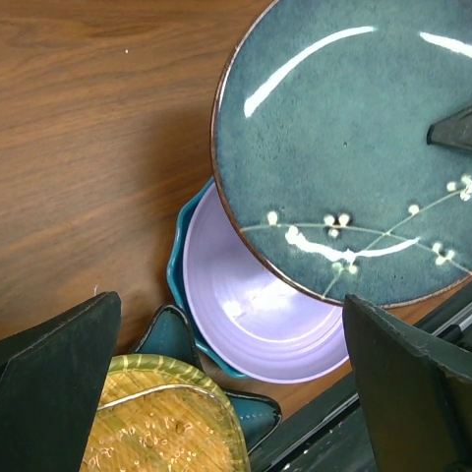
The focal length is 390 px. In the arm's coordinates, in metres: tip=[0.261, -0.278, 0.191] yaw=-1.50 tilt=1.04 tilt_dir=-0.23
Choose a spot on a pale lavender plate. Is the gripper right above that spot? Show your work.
Pale lavender plate: at (281, 336)
Spot straight below the gripper: (137, 294)
Error right in the picture ≈ 0.123 m
Error up in the picture ≈ -0.038 m
Picture right, in the arm's axes = (cos(yaw), sin(yaw)) = (cos(-1.50), sin(-1.50)) = (0.071, -0.997)
Picture up, in the arm's axes = (-sin(yaw), cos(yaw)) = (0.997, 0.071)
Move = error right × picture right + error up × picture up = 0.123 × (0.071, -0.997) + (-0.038) × (0.997, 0.071) = (-0.029, -0.125) m
Target = tip + move = (0.261, -0.278) + (-0.029, -0.125) = (0.232, -0.403) m
Length of the move = √((-0.029)² + (-0.125)²) = 0.128 m
Lined up (within 0.02 m)? 0.128 ≥ 0.02, so no
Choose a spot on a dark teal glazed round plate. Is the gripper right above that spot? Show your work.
Dark teal glazed round plate: at (336, 191)
Spot straight below the gripper: (137, 294)
Error right in the picture ≈ 0.097 m
Error up in the picture ≈ 0.066 m
Picture right, in the arm's axes = (cos(yaw), sin(yaw)) = (cos(-1.50), sin(-1.50)) = (0.071, -0.997)
Picture up, in the arm's axes = (-sin(yaw), cos(yaw)) = (0.997, 0.071)
Move = error right × picture right + error up × picture up = 0.097 × (0.071, -0.997) + 0.066 × (0.997, 0.071) = (0.073, -0.092) m
Target = tip + move = (0.261, -0.278) + (0.073, -0.092) = (0.334, -0.370) m
Length of the move = √(0.073² + (-0.092)²) = 0.117 m
Lined up (within 0.02 m)? 0.117 ≥ 0.02, so no
